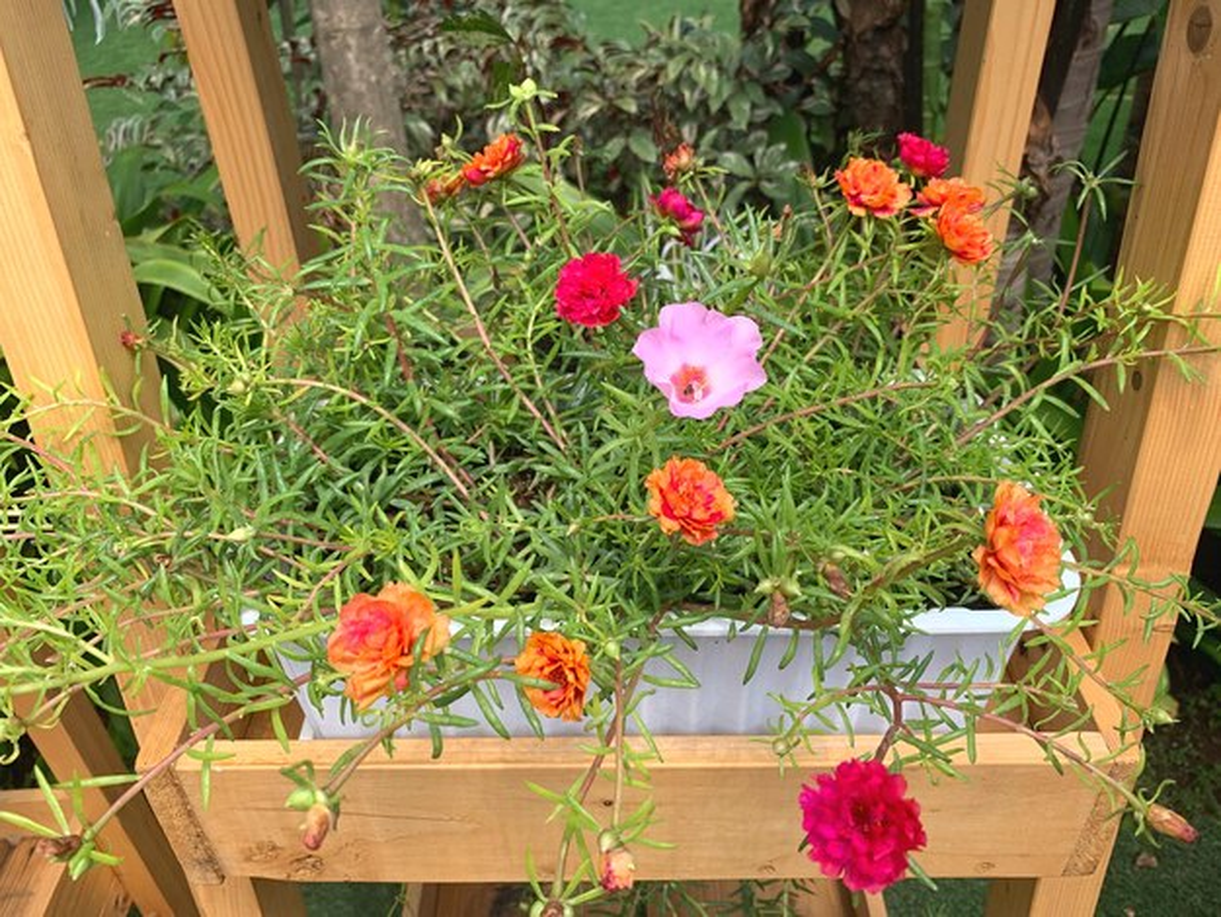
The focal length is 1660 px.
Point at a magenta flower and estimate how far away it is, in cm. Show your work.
Pixel: (701, 358)
Endpoints: (636, 342), (765, 375)
Apparent size = √((765 - 636)² + (375 - 342)²) = 133 px
Real size ≈ 6.0 cm
Depth = focal length × real size / apparent size = 1660 × 6.0 / 133 = 74.9 cm
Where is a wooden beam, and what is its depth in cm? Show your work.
Pixel: (683, 789)
Endpoints: (192, 804), (1097, 804)
Apparent size = 1097 - 192 = 905 px
Real size ≈ 44.9 cm
Depth = focal length × real size / apparent size = 1660 × 44.9 / 905 = 82.4 cm
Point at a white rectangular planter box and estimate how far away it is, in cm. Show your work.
Pixel: (726, 676)
Endpoints: (305, 734), (1071, 605)
Apparent size = √((1071 - 305)² + (734 - 605)²) = 777 px
Real size ≈ 38.6 cm
Depth = focal length × real size / apparent size = 1660 × 38.6 / 777 = 82.5 cm
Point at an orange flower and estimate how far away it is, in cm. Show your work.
Pixel: (1019, 551)
Endpoints: (1015, 482), (1023, 613)
Apparent size = √((1023 - 1015)² + (613 - 482)²) = 131 px
Real size ≈ 5.0 cm
Depth = focal length × real size / apparent size = 1660 × 5.0 / 131 = 63.4 cm
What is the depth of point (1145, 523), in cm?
87.7
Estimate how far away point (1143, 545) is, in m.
0.881
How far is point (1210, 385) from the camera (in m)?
0.840
